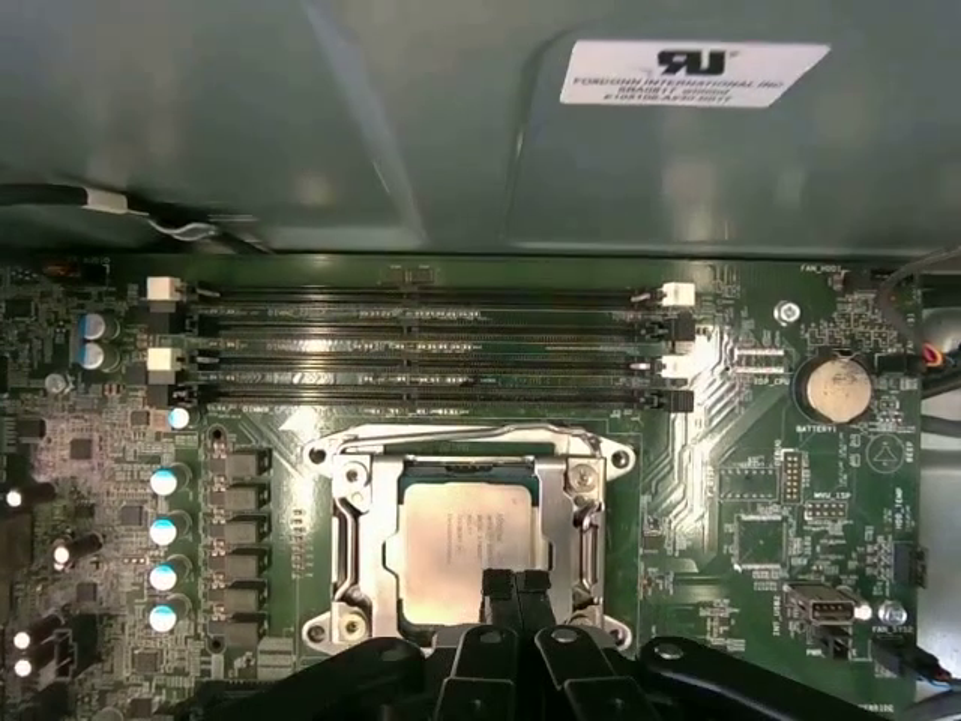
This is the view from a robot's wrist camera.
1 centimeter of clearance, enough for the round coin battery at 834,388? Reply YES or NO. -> NO
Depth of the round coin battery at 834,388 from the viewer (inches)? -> 7.1 inches
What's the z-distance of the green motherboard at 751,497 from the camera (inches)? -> 7.3 inches
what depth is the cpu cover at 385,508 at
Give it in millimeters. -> 179 millimeters
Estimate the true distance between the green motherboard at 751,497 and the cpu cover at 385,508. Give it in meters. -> 0.114 meters
